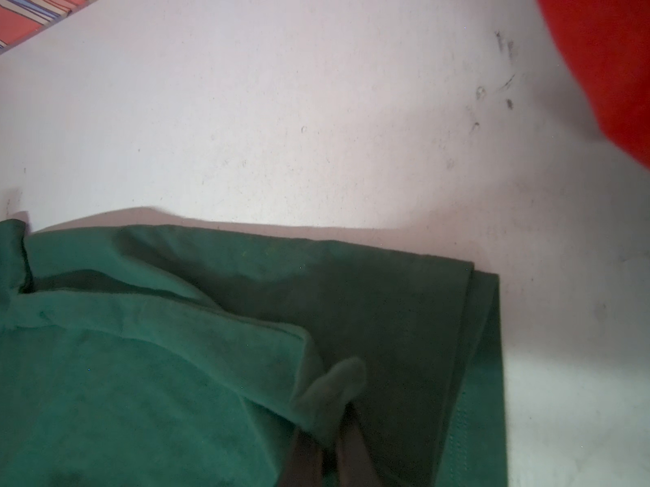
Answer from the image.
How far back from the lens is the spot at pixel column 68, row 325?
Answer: 22.7 centimetres
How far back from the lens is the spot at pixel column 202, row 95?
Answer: 22.0 centimetres
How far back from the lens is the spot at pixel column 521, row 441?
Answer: 12.1 centimetres
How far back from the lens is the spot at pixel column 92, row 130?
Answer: 27.3 centimetres
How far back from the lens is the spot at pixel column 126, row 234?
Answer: 21.9 centimetres
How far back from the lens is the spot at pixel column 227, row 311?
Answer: 17.5 centimetres
